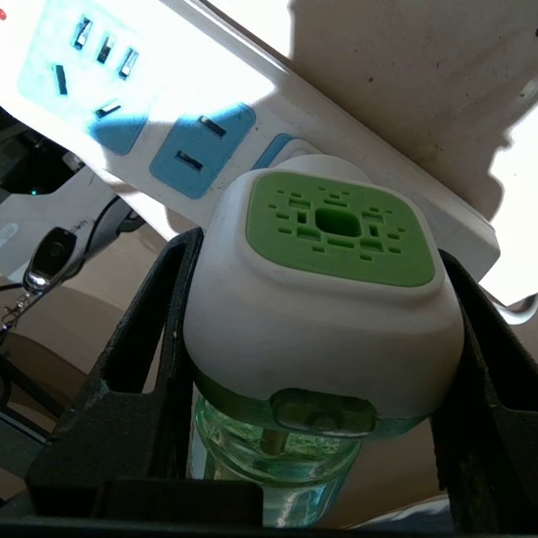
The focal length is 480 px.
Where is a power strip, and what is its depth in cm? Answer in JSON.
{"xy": [129, 77], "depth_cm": 14.3}
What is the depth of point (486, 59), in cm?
14.3
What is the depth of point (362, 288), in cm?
8.3
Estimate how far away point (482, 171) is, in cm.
16.6
